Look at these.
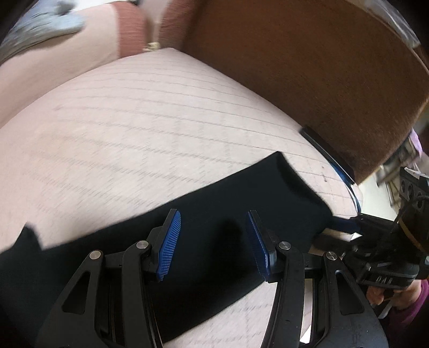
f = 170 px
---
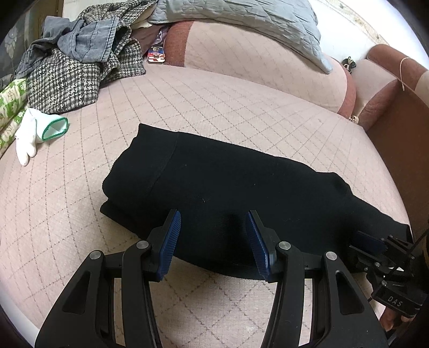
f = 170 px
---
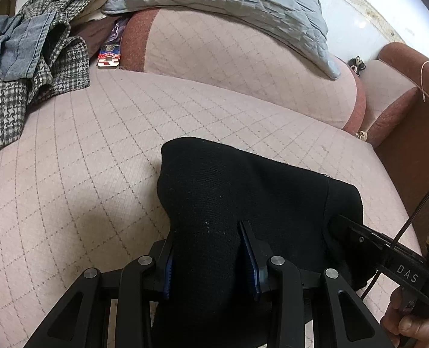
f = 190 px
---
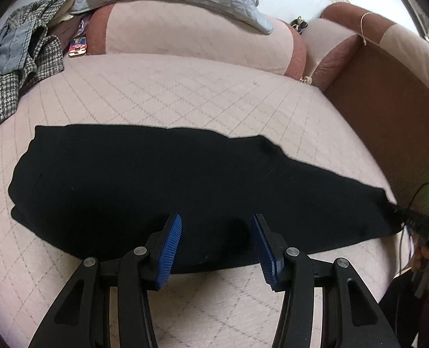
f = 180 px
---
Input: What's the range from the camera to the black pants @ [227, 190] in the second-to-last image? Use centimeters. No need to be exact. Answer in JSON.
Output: {"estimate_cm": 12}
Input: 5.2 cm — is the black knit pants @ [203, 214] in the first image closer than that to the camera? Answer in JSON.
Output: {"estimate": false}
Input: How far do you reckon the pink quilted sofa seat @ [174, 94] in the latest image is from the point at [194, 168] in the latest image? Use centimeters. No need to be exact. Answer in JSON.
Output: {"estimate_cm": 16}
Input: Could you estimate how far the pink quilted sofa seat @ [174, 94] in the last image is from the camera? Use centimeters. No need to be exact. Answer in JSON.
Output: {"estimate_cm": 25}
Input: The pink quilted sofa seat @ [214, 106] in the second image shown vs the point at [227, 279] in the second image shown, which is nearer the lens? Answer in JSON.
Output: {"estimate": "point at [227, 279] in the second image shown"}
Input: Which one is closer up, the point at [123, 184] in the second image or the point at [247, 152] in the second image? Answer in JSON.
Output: {"estimate": "point at [123, 184] in the second image"}
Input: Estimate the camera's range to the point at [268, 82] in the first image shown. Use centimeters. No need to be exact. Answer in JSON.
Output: {"estimate_cm": 32}
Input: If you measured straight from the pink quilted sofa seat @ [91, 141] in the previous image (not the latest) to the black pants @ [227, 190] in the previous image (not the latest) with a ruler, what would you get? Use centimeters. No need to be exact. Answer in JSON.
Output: {"estimate_cm": 16}
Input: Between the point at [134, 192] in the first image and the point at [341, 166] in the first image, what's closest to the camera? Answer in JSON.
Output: {"estimate": "point at [134, 192] in the first image"}
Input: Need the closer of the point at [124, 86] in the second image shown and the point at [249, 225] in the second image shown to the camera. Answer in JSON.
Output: {"estimate": "point at [249, 225] in the second image shown"}
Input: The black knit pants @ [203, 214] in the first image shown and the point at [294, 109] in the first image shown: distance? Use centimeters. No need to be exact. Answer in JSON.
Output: {"estimate_cm": 31}
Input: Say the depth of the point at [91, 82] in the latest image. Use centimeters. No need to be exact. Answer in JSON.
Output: {"estimate_cm": 22}
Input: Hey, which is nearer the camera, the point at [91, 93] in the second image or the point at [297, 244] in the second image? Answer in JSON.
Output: {"estimate": "point at [297, 244] in the second image"}
